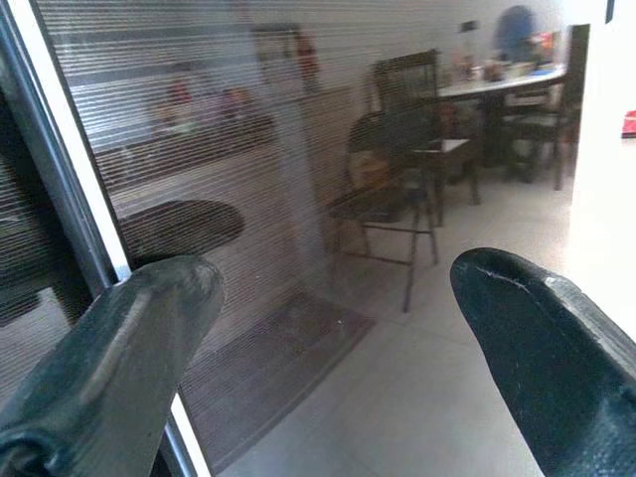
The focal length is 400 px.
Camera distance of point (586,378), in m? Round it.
~0.06 m

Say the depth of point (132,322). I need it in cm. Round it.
~7 cm

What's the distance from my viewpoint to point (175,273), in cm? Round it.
~8 cm

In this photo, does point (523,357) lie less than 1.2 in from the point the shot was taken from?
nope

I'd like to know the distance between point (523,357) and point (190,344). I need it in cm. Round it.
~7 cm

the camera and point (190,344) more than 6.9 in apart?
nope

